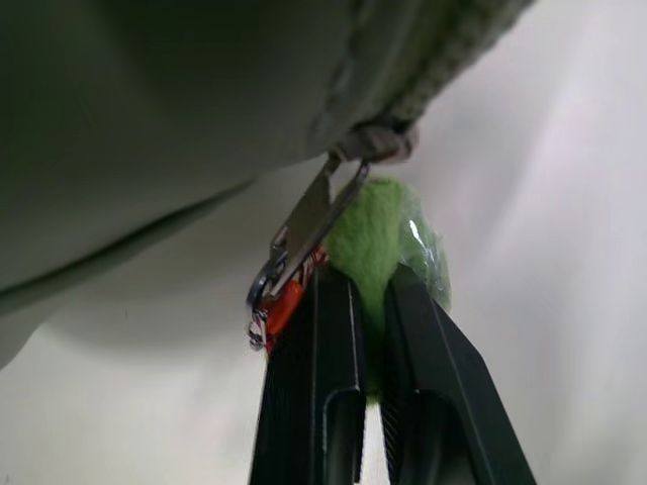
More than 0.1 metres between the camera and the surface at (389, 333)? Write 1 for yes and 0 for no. 0
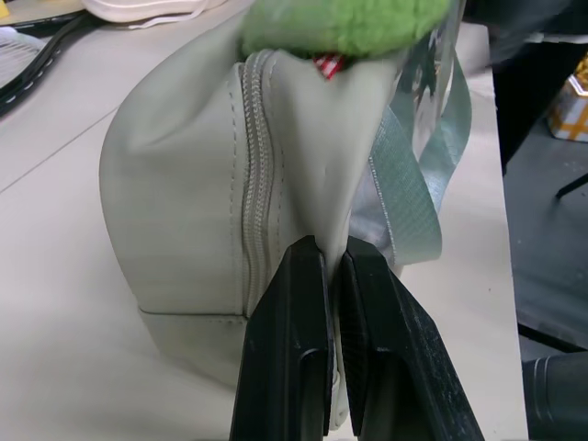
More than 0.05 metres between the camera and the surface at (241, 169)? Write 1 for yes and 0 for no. 1
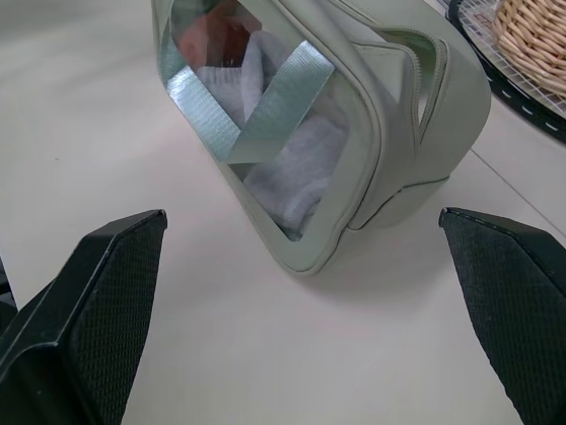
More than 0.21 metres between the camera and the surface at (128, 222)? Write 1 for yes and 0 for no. 0
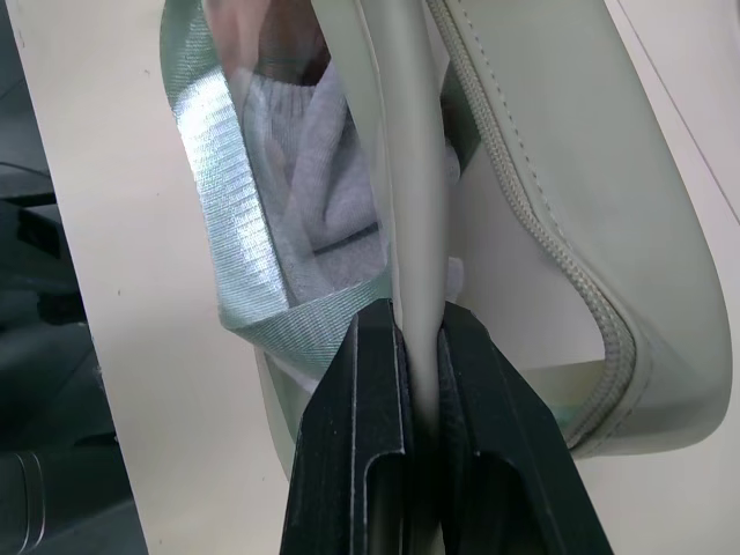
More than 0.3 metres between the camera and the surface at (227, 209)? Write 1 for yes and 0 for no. 0
